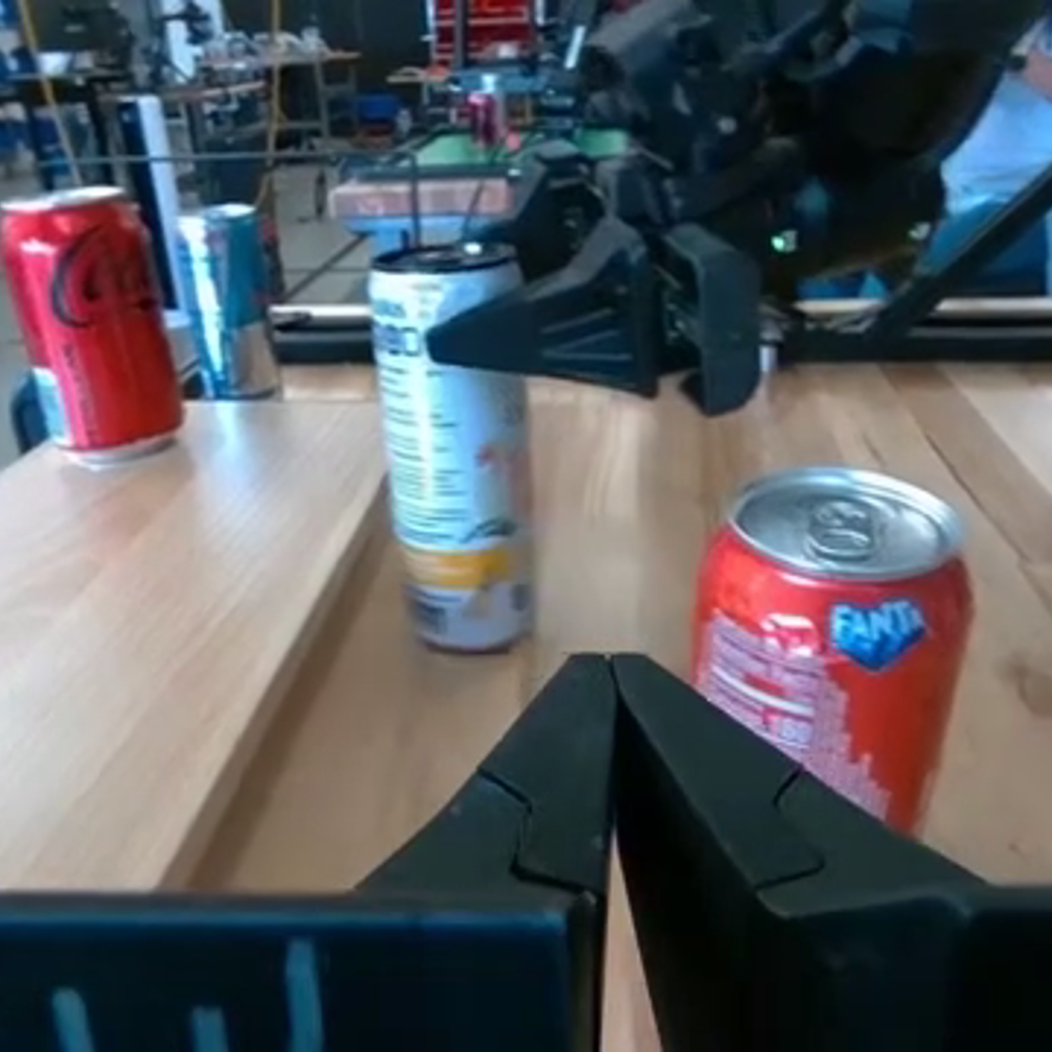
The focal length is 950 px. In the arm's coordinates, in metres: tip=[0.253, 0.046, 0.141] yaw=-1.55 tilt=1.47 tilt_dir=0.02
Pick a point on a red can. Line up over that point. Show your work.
Red can: at (834, 600)
Going straight down, the gripper lands: below the picture
Offset right in the picture ≈ 0.055 m
Offset up in the picture ≈ 0.089 m
Picture right, in the arm's axes = (cos(yaw), sin(yaw)) = (cos(-1.55), sin(-1.55)) = (0.021, -1.000)
Picture up, in the arm's axes = (-sin(yaw), cos(yaw)) = (1.000, 0.021)
Move = offset right * picture right + offset up * picture up = 0.055 * (0.021, -1.000) + 0.089 * (1.000, 0.021) = (0.090, -0.053) m
Target = tip + move = (0.253, 0.046) + (0.090, -0.053) = (0.343, -0.007) m
Length of the move = sqrt(0.090^2 + (-0.053)^2) = 0.104 m
Already lined up (within 0.02 m)? 0.104 >= 0.02, so no
